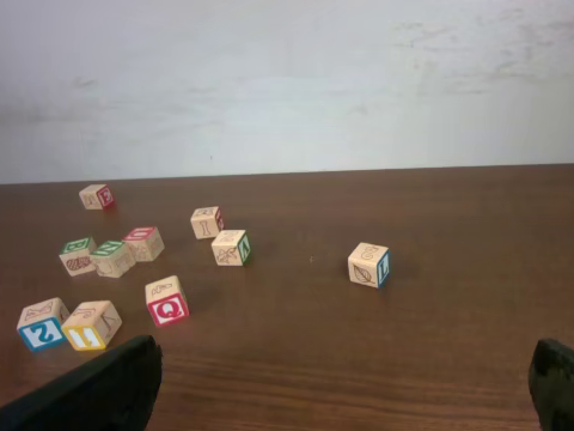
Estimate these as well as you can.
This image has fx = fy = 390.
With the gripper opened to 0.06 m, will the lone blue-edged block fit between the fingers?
yes

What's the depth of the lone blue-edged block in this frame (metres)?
0.364

